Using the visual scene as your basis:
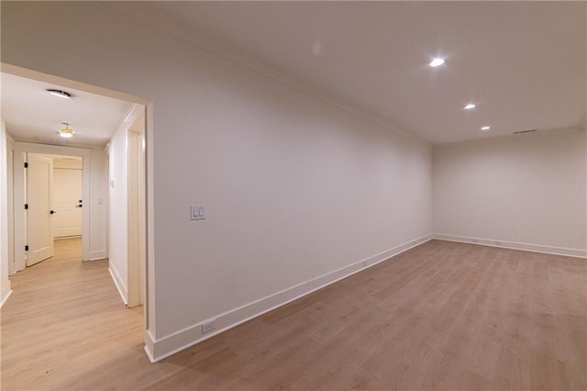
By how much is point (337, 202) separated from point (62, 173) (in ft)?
29.7

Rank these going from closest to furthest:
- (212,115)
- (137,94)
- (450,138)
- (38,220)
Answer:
(137,94)
(212,115)
(38,220)
(450,138)

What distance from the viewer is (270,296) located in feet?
8.82

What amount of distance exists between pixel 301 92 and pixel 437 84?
5.87ft

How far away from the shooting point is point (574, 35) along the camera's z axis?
6.77 feet

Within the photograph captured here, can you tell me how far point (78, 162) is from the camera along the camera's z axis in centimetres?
752

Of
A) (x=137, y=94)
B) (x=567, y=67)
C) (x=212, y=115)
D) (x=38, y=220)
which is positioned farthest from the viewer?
(x=38, y=220)

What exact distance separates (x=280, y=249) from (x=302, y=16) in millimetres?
2277

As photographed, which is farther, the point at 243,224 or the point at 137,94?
the point at 243,224

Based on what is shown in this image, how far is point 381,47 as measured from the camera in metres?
2.26

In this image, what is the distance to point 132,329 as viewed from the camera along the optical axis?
7.80ft

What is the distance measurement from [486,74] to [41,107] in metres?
5.41

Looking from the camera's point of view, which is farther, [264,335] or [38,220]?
[38,220]

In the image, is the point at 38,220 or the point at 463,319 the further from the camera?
the point at 38,220

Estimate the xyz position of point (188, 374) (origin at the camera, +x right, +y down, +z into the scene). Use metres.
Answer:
(-0.78, 1.34, 1.74)

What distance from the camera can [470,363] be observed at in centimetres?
187

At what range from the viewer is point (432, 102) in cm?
367

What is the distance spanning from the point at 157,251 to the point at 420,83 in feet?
11.6

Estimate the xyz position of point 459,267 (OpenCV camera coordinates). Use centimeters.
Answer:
(306, 133, 431)

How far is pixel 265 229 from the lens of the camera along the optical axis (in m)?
2.64

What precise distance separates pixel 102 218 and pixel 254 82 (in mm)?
5062

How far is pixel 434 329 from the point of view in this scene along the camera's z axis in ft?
7.73

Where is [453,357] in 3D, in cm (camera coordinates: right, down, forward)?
(133, 134, 194)
